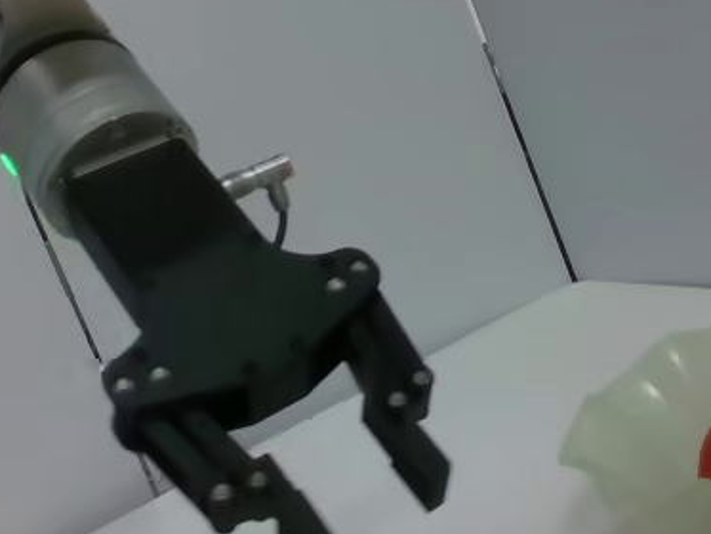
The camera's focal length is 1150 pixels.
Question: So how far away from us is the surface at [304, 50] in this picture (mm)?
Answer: It's 968 millimetres away.

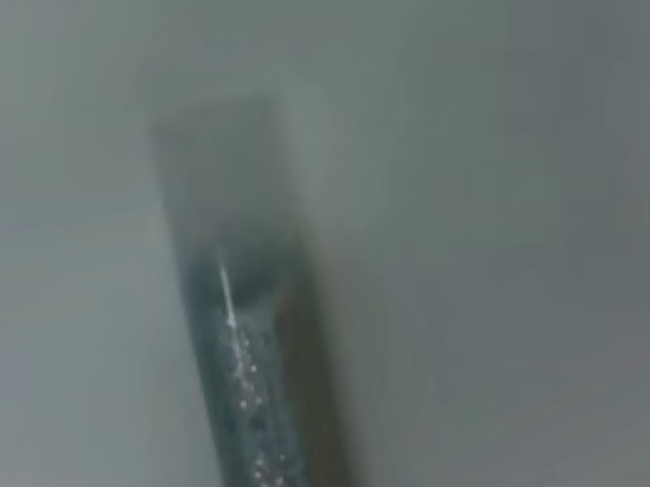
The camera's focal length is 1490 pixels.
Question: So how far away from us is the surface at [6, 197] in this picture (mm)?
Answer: It's 187 millimetres away.

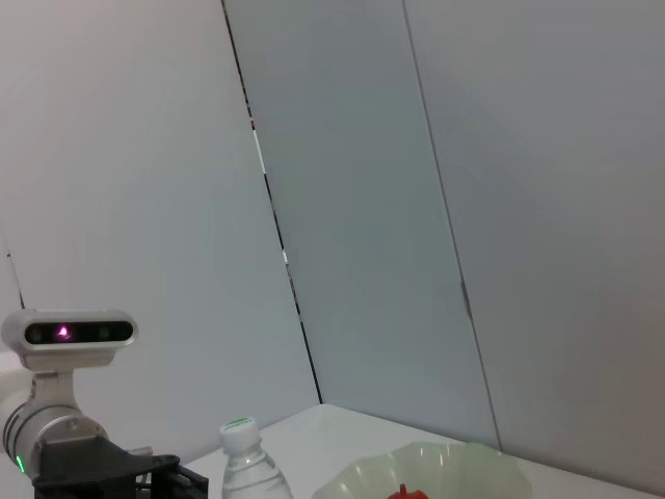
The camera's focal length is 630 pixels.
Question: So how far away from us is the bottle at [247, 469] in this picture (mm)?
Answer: It's 532 millimetres away.

